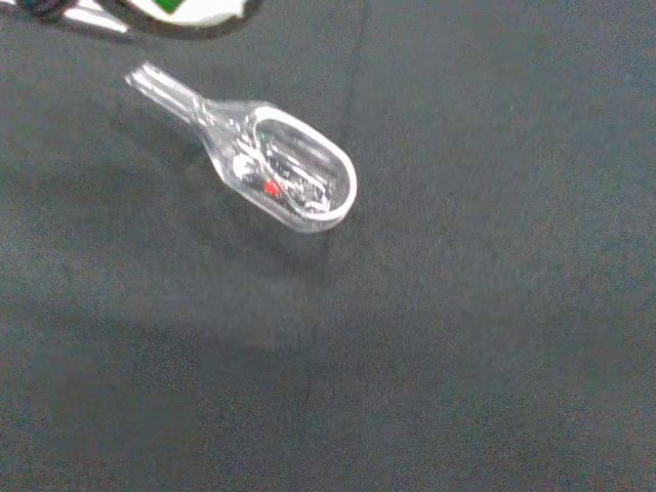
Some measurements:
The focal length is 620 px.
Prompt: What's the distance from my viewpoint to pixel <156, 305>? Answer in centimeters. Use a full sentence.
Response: The depth of pixel <156, 305> is 22.5 cm.

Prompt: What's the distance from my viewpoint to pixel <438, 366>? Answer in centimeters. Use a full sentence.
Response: The depth of pixel <438, 366> is 23.1 cm.

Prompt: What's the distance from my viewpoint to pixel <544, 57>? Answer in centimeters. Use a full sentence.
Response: The depth of pixel <544, 57> is 32.2 cm.

